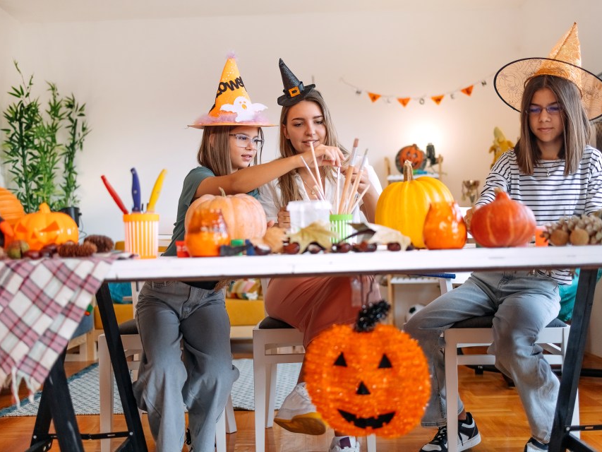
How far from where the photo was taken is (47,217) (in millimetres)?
1196

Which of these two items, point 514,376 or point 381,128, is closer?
point 514,376

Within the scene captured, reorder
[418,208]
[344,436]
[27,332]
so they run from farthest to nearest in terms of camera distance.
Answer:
[344,436]
[418,208]
[27,332]

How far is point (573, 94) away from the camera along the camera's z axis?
1.93 m

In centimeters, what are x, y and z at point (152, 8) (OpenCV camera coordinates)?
(-126, -184, 512)

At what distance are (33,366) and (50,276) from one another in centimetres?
15

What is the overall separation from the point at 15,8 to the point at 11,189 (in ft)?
4.96

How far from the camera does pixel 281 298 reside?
6.14 feet

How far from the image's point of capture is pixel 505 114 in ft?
17.0

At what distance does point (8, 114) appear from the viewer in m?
5.01

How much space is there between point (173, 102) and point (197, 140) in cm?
41

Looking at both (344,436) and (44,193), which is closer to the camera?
(344,436)

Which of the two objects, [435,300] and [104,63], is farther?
[104,63]

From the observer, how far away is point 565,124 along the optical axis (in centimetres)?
192

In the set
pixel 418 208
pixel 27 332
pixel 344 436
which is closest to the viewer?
pixel 27 332

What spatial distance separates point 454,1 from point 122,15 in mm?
2836

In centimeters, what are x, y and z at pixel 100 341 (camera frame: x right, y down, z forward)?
(-65, 38, 197)

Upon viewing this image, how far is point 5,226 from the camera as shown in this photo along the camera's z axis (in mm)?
1190

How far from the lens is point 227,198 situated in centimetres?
128

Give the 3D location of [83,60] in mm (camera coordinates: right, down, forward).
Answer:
(-1925, -1466, 5349)

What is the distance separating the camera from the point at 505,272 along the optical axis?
6.09 feet

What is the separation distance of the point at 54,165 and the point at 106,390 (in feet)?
12.5

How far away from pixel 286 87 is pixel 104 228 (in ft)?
12.4
